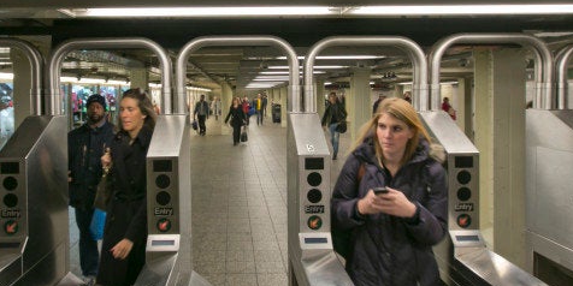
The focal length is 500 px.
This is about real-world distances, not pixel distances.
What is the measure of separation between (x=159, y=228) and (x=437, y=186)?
1.34 metres

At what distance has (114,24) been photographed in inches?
132

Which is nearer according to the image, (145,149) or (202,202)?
(145,149)

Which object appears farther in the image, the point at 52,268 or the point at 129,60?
the point at 129,60

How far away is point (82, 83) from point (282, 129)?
12297mm

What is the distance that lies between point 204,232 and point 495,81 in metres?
3.43

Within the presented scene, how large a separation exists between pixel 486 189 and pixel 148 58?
4.20m

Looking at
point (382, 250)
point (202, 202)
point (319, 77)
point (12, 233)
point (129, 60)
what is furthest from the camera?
point (319, 77)

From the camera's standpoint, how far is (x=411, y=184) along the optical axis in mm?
2217

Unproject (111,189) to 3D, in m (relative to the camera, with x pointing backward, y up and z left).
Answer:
(-3.08, -0.29, 1.09)

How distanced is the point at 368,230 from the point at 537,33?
2532mm

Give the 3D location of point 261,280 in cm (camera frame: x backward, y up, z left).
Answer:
(-428, -117, 21)

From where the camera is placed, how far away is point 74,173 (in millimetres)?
3811

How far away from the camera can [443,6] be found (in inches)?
103

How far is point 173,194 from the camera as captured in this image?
8.05 ft

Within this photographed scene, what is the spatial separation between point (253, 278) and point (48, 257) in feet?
6.23

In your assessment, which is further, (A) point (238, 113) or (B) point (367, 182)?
(A) point (238, 113)

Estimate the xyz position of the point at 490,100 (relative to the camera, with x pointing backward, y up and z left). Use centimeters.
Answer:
(-498, 41, -196)

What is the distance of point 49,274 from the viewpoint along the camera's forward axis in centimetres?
289

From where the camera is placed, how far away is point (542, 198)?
3.40 meters

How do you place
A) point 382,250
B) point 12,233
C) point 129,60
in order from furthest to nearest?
point 129,60, point 12,233, point 382,250

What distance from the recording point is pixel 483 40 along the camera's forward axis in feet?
10.1

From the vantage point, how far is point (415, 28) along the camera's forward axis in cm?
360
